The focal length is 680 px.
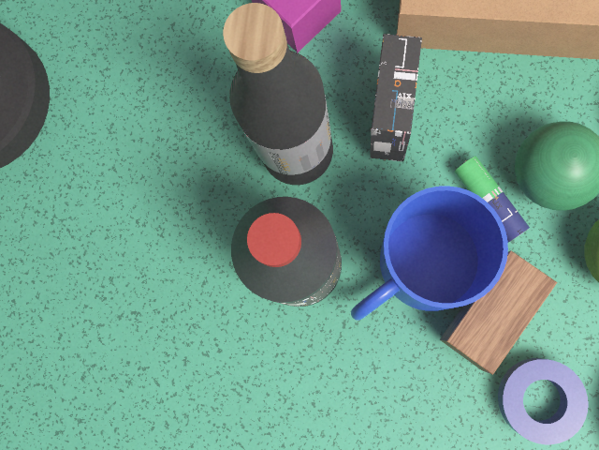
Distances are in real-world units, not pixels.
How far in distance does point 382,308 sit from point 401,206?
0.121 m

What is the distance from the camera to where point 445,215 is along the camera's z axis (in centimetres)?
53.4

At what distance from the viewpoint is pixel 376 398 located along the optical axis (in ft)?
1.736

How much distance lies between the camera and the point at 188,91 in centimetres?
58.0

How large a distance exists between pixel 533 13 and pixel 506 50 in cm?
5.5

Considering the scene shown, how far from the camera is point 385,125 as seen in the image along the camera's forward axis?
0.473 m

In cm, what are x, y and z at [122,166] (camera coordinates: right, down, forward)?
(-15.0, -4.9, 57.6)

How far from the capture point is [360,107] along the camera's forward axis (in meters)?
0.564

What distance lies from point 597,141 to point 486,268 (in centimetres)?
12.1

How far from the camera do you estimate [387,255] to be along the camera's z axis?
44.3cm

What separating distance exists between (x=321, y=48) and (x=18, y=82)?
0.252 metres

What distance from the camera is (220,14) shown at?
58.7 centimetres

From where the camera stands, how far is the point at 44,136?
0.586 metres

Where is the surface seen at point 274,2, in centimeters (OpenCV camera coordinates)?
(-1.9, -17.3, 52.9)

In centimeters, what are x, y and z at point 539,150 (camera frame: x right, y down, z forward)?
(17.3, -5.4, 48.7)

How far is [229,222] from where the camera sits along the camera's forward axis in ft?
1.838

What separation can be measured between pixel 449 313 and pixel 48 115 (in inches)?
14.86

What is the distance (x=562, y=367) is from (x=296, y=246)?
0.811 feet
